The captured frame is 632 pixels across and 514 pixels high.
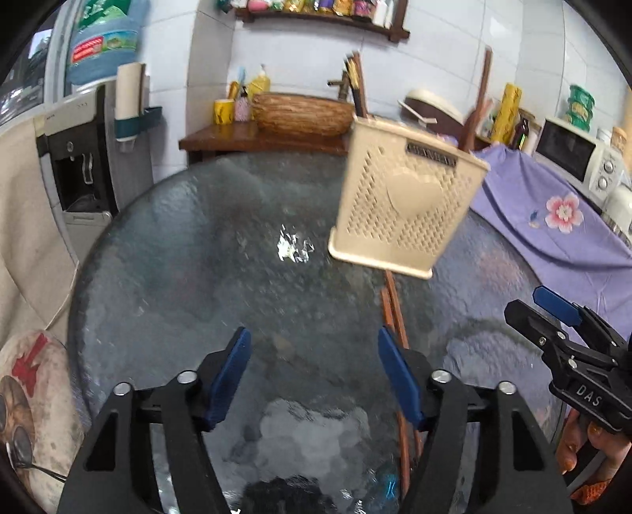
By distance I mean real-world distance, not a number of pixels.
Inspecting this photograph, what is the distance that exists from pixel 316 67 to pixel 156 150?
762 millimetres

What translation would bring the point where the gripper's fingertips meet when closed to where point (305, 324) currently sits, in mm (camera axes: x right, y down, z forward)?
(-9, 16, 76)

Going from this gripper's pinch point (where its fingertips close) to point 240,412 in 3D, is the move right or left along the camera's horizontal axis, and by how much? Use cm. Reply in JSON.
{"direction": "left", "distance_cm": 5.2}

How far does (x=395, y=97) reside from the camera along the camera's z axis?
2.957 feet

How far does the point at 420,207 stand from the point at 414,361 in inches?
7.01

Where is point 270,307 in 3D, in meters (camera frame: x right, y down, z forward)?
(-0.041, 0.037, 0.215)

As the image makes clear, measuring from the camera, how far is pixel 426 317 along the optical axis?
0.763 feet

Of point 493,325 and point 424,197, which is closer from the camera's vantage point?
point 424,197

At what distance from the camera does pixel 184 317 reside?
0.618 ft

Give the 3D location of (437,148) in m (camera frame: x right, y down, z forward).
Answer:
(0.107, -0.104, 0.177)

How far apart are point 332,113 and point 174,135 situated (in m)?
0.549

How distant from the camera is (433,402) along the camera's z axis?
63 millimetres

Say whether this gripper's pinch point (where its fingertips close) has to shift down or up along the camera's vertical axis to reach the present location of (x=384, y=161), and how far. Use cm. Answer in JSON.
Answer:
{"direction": "up", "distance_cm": 12.8}

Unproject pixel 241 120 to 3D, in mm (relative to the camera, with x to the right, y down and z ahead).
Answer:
(-315, -618, 862)

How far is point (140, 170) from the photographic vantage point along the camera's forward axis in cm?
65.4

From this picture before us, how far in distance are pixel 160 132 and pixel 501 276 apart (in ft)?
3.437

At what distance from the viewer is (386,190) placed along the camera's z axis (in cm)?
21.6

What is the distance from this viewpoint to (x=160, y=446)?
10.4 cm

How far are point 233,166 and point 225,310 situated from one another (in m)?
0.373

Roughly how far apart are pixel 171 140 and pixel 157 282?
2.432ft

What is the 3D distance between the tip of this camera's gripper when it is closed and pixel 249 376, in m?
0.075

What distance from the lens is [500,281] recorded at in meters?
0.307

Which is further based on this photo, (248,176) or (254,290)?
(248,176)

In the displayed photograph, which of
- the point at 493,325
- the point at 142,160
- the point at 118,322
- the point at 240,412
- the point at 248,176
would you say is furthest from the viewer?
the point at 142,160

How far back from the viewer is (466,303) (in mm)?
257

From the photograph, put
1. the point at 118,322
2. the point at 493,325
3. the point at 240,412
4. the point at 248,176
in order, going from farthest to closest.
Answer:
the point at 248,176 > the point at 493,325 > the point at 118,322 > the point at 240,412

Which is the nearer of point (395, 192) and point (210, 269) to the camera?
point (395, 192)
